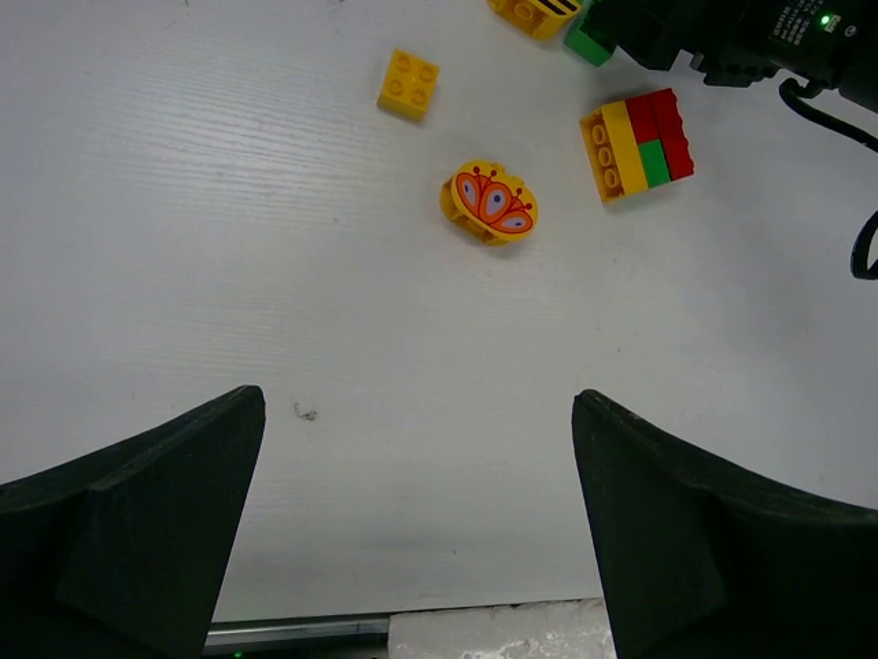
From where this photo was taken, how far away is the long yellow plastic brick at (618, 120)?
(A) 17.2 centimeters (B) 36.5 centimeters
B

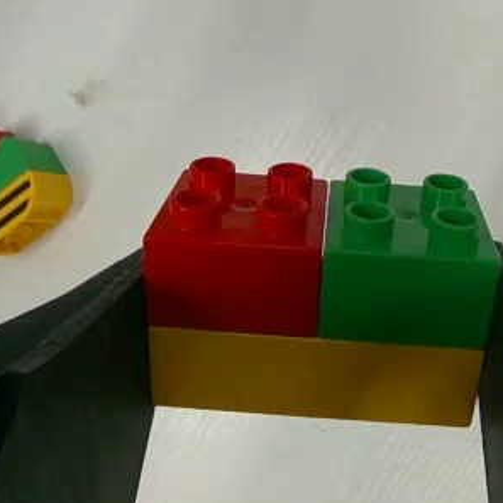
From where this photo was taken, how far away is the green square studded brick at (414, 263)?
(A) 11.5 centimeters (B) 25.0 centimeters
A

